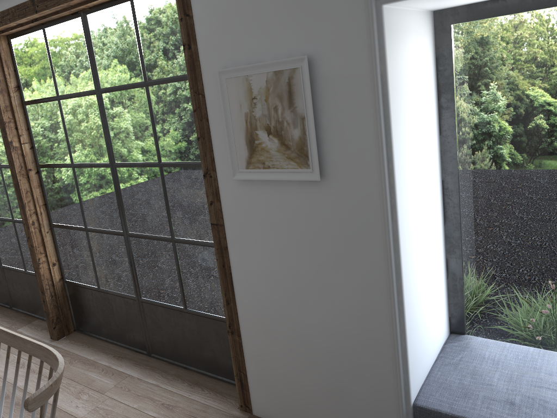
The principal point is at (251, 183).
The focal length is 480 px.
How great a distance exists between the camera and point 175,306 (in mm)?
2827

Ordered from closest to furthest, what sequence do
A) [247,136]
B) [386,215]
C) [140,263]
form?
[386,215]
[247,136]
[140,263]

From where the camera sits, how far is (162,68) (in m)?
2.42

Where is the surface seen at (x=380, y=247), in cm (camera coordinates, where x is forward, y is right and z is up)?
(179, 49, -24)

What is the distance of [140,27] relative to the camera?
2.44m

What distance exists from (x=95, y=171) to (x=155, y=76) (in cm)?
84

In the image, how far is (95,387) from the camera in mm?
2859

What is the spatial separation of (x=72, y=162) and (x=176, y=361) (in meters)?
1.41

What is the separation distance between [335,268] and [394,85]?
29.4 inches

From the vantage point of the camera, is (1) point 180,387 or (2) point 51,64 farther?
(2) point 51,64

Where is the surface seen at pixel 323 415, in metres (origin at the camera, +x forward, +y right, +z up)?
(2.17, 0.33, -1.05)

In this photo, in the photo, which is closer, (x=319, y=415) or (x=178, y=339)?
(x=319, y=415)

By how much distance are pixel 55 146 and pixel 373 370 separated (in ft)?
7.81

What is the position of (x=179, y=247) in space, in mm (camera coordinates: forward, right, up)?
(2683, -398, -361)

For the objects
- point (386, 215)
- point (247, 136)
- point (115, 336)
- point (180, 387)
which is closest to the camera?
point (386, 215)

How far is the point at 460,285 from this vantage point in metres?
2.25

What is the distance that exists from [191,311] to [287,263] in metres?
0.93

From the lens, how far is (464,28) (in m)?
1.99

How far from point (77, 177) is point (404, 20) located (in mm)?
2220

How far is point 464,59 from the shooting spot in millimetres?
2015

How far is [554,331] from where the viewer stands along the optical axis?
6.79ft

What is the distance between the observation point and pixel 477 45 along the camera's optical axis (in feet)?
6.48
